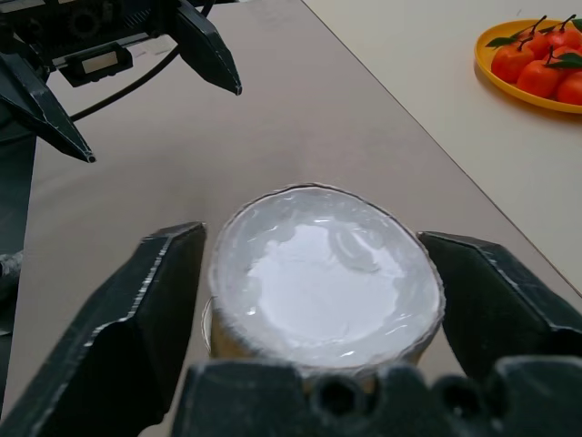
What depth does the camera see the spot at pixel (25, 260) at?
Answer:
Close to 11.3 inches.
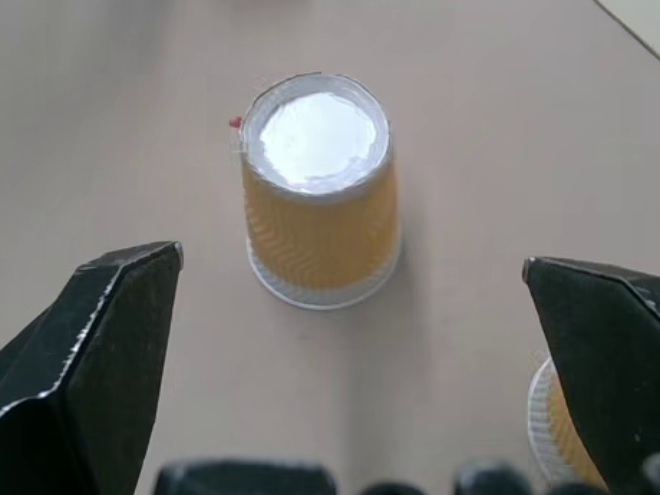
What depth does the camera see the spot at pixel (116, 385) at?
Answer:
Close to 2.7 inches.
